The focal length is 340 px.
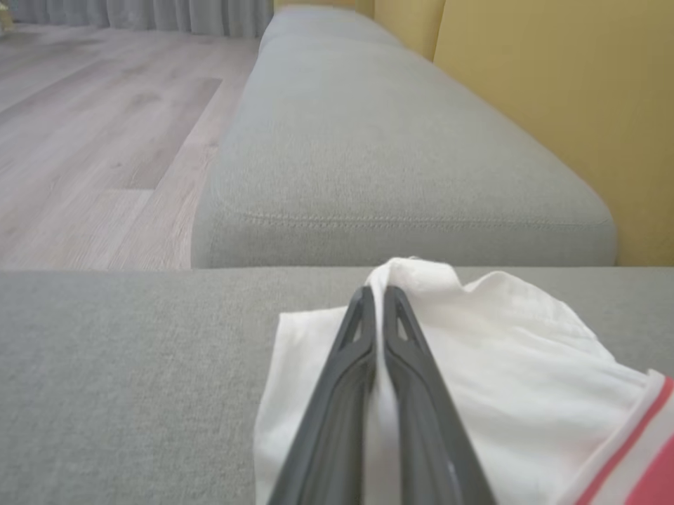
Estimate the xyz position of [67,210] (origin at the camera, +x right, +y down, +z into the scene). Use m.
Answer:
(-0.675, -0.106, 0.926)

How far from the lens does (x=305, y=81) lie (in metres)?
0.667

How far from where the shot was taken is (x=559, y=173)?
0.472 metres

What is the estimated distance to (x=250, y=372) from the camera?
0.174 m

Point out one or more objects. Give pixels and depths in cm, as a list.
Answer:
- yellow backrest [665,120]: 40.6 cm

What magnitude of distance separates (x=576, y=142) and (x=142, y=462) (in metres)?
0.703

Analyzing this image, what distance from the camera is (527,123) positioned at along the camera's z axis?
2.248 ft

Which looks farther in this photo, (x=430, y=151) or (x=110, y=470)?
(x=430, y=151)

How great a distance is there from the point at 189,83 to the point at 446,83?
5.059 feet

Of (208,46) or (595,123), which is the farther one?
(208,46)

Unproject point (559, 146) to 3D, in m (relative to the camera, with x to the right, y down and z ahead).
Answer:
(0.410, -0.198, 0.593)

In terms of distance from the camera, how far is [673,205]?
0.399 m

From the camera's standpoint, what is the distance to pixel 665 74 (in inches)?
16.02

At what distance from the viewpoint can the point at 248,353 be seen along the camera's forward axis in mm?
184

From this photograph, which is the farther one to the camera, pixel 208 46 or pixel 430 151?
pixel 208 46

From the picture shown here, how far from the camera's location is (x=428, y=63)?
1048 mm

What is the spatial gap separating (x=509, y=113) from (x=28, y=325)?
0.867 meters

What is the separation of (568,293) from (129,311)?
29.4 cm
